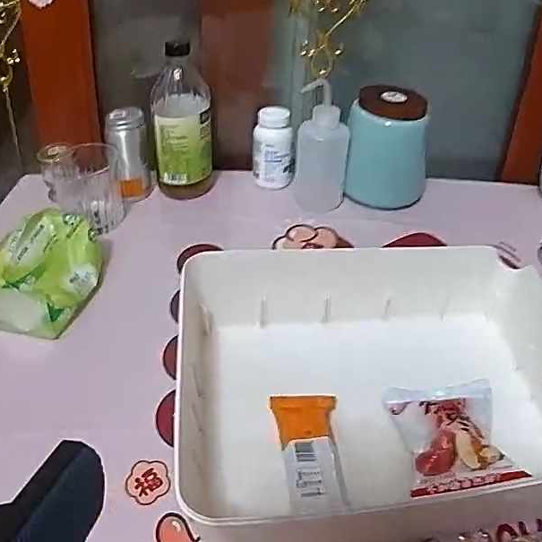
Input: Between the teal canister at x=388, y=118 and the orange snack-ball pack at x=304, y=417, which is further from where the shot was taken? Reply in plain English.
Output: Probably the teal canister.
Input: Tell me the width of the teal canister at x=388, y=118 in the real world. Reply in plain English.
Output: 92mm, roughly.
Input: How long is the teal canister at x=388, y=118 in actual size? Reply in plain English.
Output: Maybe 153mm.
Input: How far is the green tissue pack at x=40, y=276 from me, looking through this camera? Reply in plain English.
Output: Looks like 485mm.
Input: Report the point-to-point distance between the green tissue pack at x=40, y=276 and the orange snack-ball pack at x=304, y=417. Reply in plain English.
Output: About 290mm.
